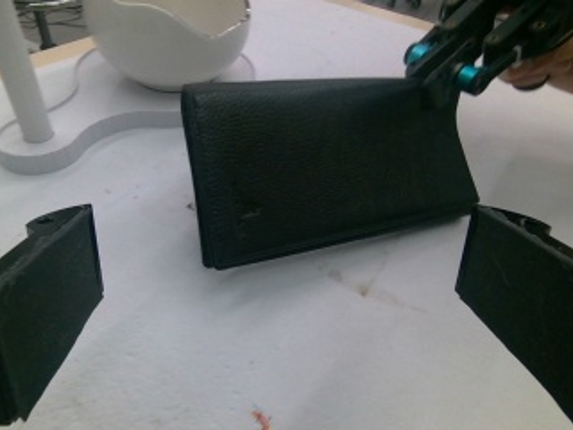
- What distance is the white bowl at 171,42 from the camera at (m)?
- The camera is 0.281 m from the white bowl at 171,42.
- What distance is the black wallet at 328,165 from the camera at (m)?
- The camera is 0.223 m from the black wallet at 328,165.
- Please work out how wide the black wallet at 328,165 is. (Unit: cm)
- It measures about 9.3 cm.
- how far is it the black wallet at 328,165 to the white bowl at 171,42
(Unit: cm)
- That's roughly 15.2 cm.
